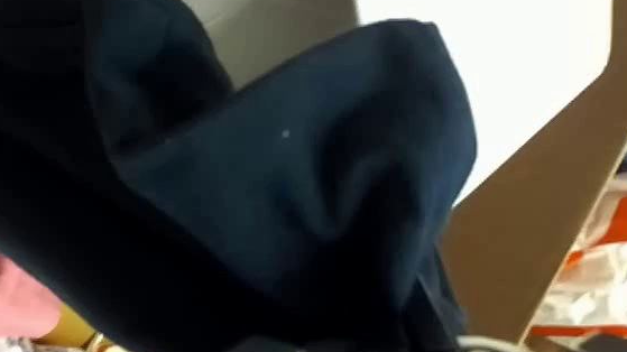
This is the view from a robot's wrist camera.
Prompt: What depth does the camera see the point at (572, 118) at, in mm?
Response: 474 mm

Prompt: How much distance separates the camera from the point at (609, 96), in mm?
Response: 467 mm

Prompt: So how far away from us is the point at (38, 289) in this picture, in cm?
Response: 44.8 cm

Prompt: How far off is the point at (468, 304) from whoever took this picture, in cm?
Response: 46.6 cm

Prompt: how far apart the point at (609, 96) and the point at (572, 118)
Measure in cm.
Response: 2.1 cm

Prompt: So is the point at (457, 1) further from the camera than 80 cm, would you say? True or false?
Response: False

